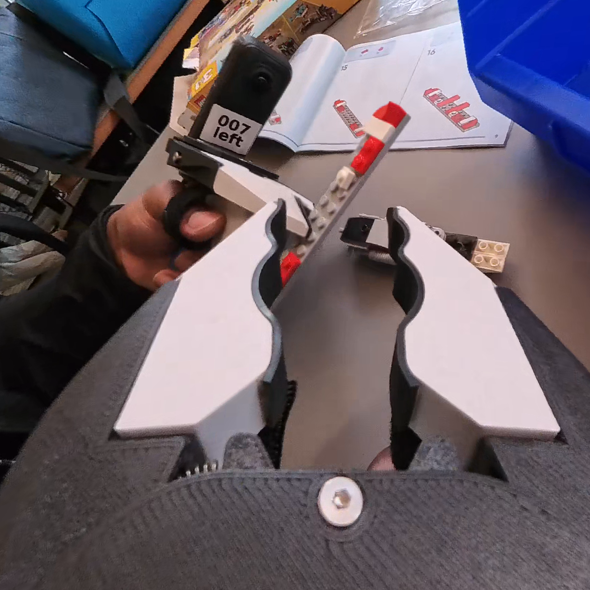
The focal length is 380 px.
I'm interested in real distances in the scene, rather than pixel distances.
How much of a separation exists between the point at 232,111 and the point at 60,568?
0.276 m

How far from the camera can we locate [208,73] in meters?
0.452

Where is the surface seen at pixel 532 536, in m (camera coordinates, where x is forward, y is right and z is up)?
(0.049, 0.031, -0.030)

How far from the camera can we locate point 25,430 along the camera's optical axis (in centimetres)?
37.2

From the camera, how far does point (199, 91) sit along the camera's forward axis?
0.449 metres

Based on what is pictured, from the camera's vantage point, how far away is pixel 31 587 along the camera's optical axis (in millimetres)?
55

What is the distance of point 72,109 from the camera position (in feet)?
3.117

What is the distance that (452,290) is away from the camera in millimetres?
90

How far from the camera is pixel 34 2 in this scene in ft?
2.988

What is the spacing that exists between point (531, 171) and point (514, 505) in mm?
201

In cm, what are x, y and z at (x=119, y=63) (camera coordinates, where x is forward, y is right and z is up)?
(100.1, -46.7, 63.6)

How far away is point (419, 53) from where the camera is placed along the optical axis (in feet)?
0.924

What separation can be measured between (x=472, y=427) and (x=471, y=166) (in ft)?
0.666

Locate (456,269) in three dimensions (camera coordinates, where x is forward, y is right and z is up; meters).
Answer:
(0.096, 0.043, 0.008)

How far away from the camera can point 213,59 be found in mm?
460
